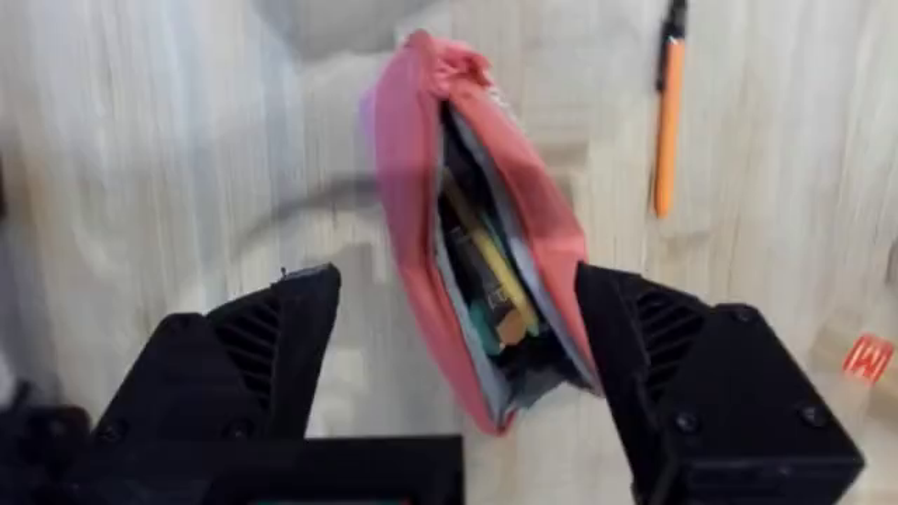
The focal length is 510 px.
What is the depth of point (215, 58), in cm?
30.7
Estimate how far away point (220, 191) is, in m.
0.32
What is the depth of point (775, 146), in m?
0.35
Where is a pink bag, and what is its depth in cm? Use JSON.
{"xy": [431, 89], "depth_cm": 23.5}
